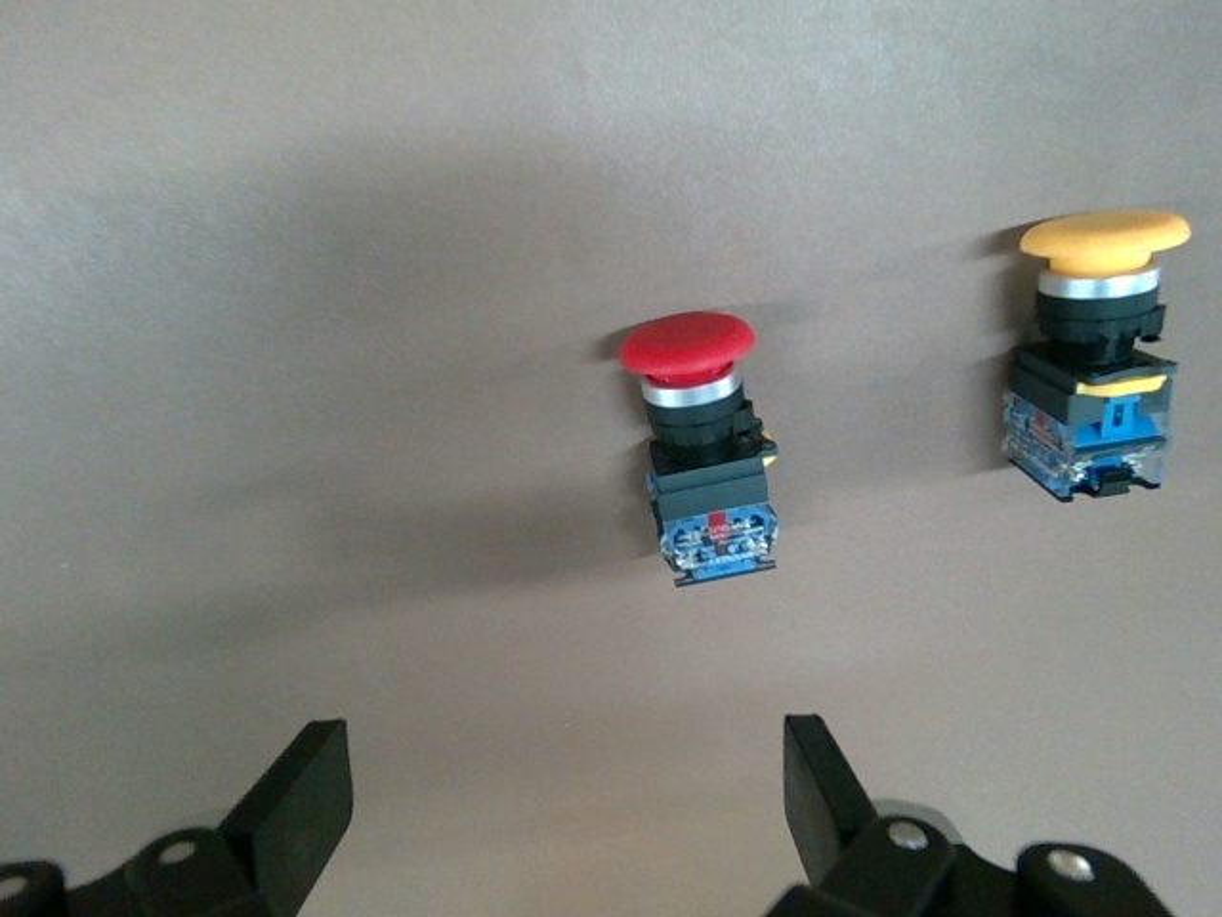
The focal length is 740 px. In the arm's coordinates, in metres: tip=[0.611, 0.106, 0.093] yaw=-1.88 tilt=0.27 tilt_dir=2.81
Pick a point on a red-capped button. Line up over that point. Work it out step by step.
Red-capped button: at (690, 348)
Where the gripper would land: (582, 527)
Error right in the image ≈ 0.032 m
Error up in the image ≈ 0.069 m
Image right, in the arm's axes = (cos(yaw), sin(yaw)) = (cos(-1.88), sin(-1.88)) = (-0.304, -0.953)
Image up, in the arm's axes = (-sin(yaw), cos(yaw)) = (0.953, -0.304)
Move = error right · image right + error up · image up = 0.032 · (-0.304, -0.953) + 0.069 · (0.953, -0.304) = (0.056, -0.051) m
New position = tip + move = (0.611, 0.106) + (0.056, -0.051) = (0.667, 0.055) m
Distance to move = √(0.056² + (-0.051)²) = 0.076 m
Already lined up (within 0.02 m)? 0.076 ≥ 0.02, so no
